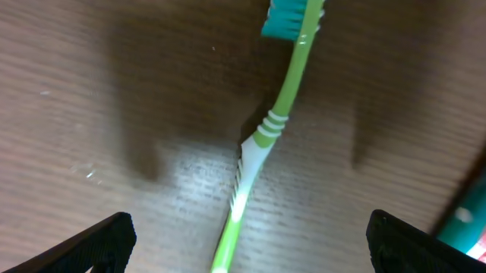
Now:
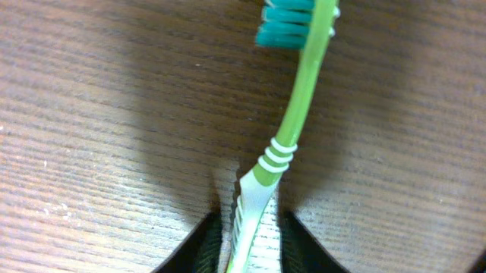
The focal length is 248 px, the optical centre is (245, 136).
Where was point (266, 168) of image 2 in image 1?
[264, 134]
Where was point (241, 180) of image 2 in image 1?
[242, 144]
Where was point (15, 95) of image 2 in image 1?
[64, 66]
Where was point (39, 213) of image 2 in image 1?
[69, 169]
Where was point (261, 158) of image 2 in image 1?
[260, 126]
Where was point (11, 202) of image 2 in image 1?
[46, 157]
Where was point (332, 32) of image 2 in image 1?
[318, 29]
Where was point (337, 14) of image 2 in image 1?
[323, 15]
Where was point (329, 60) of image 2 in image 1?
[316, 52]
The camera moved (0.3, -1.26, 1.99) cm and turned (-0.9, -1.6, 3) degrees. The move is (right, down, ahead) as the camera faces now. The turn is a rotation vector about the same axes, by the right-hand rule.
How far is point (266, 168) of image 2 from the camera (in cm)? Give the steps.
Same point in image 1: (264, 134)
Lens distortion: small
Without the rotation = (264, 134) rotated by (0.9, 1.6, -3) degrees = (271, 129)
Disparity in y = 129 - 168 = -39 px
Pixels from centre = 129 - 136 = -7 px
Depth = (focal length * move down - pixels from centre * move ahead) / disparity = (248 * (-1.26) - (-7) * 1.99) / (-39) = (-312.48 - (-13.93)) / (-39) = -298.55 / (-39) = 7.7 cm
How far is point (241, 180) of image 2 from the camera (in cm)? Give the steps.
Same point in image 1: (242, 144)
Lens distortion: small
Without the rotation = (242, 144) rotated by (0.9, 1.6, -3) degrees = (249, 140)
Disparity in y = 140 - 180 = -40 px
Pixels from centre = 140 - 136 = 4 px
Depth = (focal length * move down - pixels from centre * move ahead) / disparity = (248 * (-1.26) - 4 * 1.99) / (-40) = (-312.48 - 7.96) / (-40) = -320.44 / (-40) = 8.0 cm
